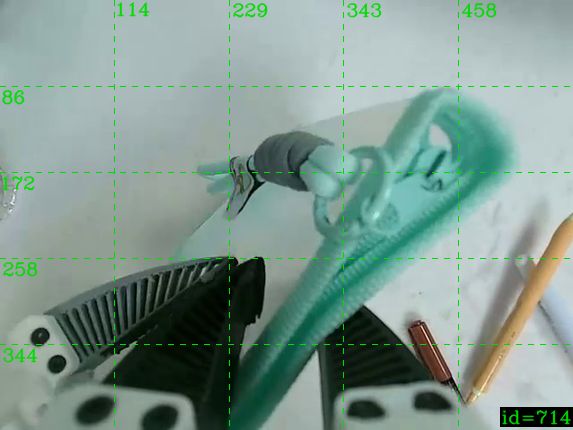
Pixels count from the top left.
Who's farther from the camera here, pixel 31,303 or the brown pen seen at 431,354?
Pixel 31,303
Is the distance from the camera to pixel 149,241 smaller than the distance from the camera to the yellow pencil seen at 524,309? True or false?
False
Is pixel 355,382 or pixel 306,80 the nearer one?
Pixel 355,382
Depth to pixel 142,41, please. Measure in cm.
34.6 cm
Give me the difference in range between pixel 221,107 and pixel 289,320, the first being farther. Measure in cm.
21.3 cm
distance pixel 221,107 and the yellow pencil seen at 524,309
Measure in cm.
26.9 cm
